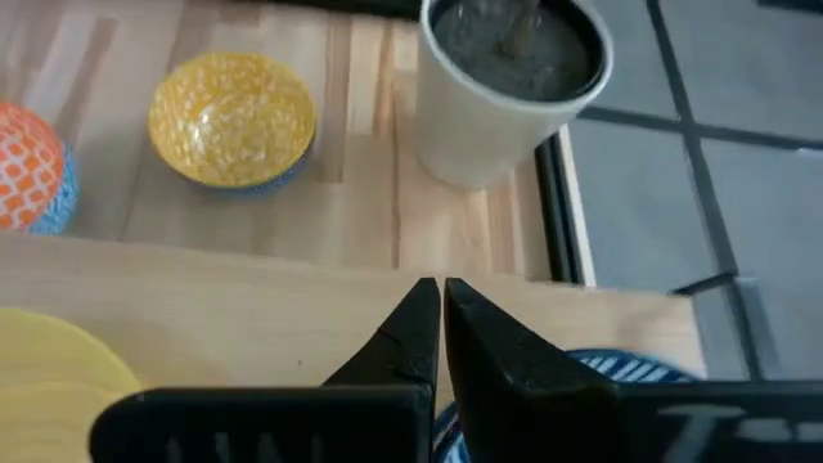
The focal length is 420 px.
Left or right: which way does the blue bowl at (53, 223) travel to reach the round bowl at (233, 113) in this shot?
right
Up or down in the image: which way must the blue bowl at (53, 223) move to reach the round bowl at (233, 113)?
up
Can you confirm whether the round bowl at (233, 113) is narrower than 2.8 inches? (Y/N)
N
